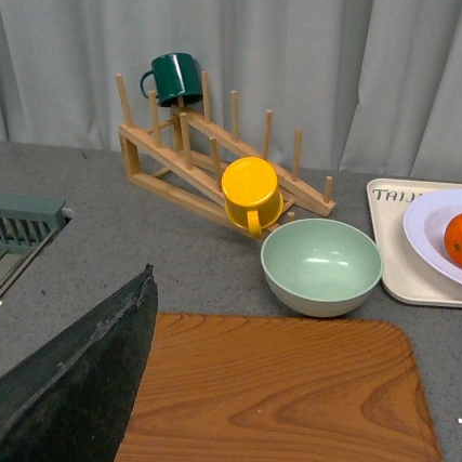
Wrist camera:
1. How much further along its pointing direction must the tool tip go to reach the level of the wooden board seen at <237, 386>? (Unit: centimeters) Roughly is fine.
roughly 18 cm
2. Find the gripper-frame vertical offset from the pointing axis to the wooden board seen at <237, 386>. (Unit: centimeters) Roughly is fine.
down 27 cm
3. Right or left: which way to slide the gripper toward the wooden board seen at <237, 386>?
left
